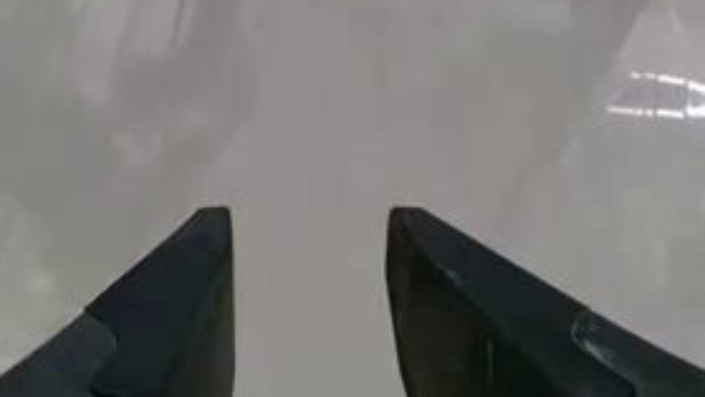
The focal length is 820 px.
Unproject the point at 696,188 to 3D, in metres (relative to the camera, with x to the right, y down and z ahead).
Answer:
(0.119, -0.005, 0.307)

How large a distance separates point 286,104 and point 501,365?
0.220 meters

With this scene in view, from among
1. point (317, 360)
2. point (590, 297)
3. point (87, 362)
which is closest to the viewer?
point (87, 362)

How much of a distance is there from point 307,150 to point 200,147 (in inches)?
1.40

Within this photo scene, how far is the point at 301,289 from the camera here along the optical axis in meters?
0.238

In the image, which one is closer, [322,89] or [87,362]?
[87,362]

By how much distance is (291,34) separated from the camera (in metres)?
0.314

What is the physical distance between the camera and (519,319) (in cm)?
7.8

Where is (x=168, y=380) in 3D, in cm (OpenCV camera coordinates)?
(-1.4, 1.4, 6.4)

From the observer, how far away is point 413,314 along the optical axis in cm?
9.7

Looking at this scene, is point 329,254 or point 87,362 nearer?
point 87,362

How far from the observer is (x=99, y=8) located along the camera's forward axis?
29.9 centimetres

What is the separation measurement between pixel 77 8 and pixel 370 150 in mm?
124

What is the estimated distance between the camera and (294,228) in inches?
9.91

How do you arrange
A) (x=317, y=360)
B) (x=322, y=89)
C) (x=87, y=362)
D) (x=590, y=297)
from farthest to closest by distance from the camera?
1. (x=322, y=89)
2. (x=590, y=297)
3. (x=317, y=360)
4. (x=87, y=362)

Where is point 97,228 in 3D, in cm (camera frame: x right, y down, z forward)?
(-7.5, 0.9, 23.4)

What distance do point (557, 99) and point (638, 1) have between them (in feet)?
0.312

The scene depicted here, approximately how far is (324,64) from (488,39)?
0.075 m

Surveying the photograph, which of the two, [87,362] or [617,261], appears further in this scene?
[617,261]

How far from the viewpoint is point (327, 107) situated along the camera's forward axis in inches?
11.45

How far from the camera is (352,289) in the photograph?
0.794 ft

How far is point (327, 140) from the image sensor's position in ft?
0.919

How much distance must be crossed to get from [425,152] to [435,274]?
0.200m
